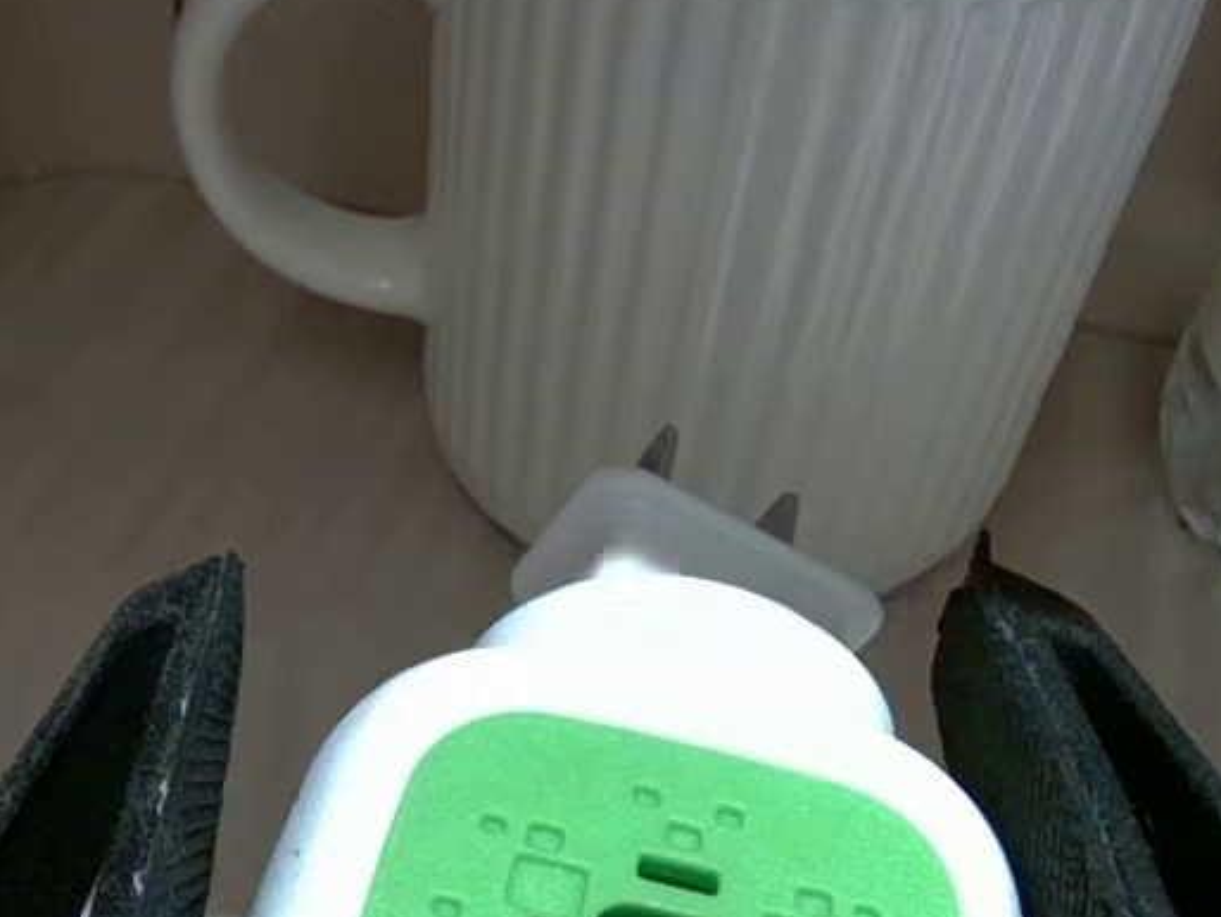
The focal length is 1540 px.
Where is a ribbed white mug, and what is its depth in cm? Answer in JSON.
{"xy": [806, 176], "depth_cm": 17.7}
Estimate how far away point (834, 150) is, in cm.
17.4
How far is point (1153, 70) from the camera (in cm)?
17.7
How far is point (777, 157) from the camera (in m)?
0.176
